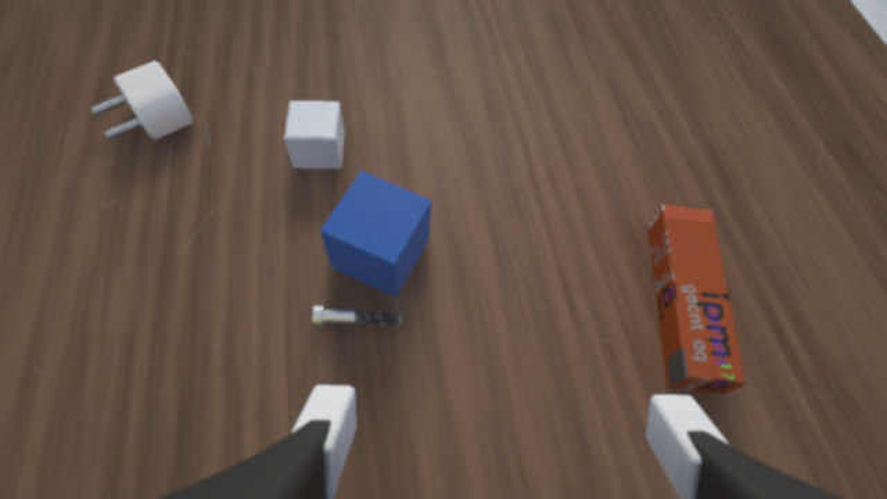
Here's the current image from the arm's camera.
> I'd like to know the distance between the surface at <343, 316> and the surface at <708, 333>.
15.6 centimeters
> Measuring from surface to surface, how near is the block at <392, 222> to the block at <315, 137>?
3.0 centimeters
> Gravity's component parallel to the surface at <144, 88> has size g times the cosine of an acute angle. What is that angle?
89°
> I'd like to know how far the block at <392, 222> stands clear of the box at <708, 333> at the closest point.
11.0 centimeters
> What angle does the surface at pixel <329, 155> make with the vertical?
0°
